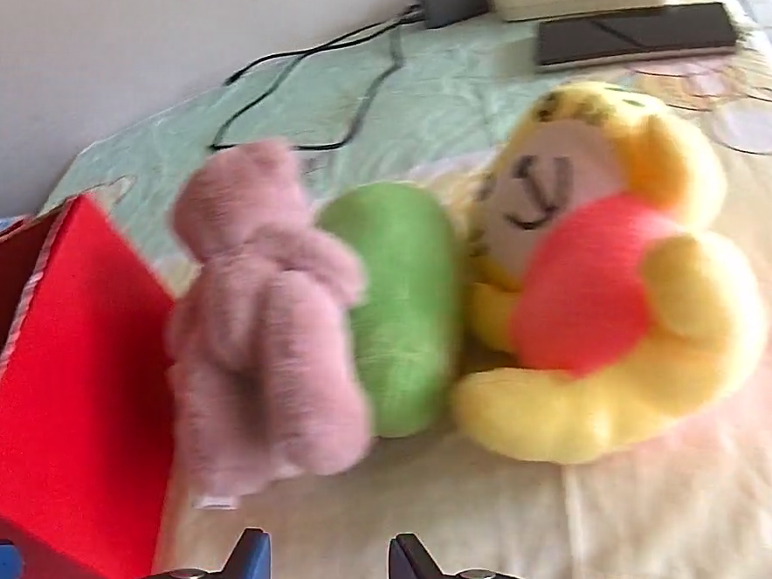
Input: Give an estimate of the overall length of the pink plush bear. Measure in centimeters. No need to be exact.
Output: 15
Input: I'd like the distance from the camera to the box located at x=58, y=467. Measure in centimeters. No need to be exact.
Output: 29
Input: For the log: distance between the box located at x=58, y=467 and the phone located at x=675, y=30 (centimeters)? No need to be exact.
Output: 50
